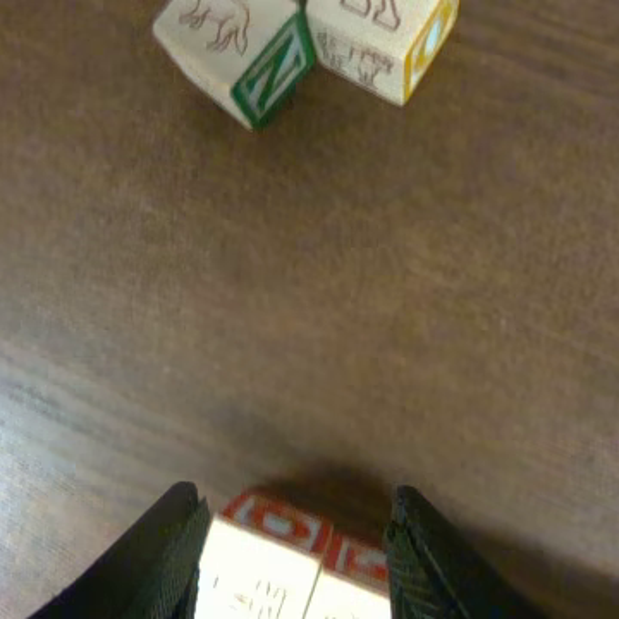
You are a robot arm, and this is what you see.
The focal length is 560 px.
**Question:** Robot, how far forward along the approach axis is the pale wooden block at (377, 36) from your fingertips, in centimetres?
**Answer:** 8.6 cm

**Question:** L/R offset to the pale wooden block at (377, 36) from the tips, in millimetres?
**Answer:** 22 mm to the right

